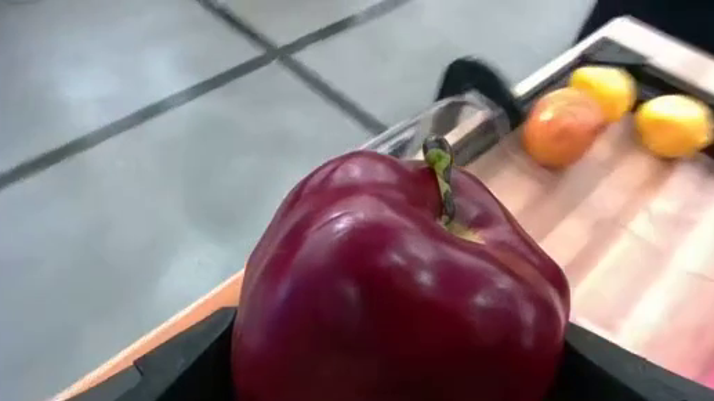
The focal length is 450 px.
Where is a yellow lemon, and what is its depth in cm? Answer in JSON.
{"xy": [674, 118], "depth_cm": 42.4}
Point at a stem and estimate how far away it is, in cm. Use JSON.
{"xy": [441, 159], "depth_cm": 9.5}
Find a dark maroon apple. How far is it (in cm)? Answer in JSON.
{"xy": [405, 309], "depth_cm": 7.1}
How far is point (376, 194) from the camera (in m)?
0.084
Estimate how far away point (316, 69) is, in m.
1.913
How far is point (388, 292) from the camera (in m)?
0.071
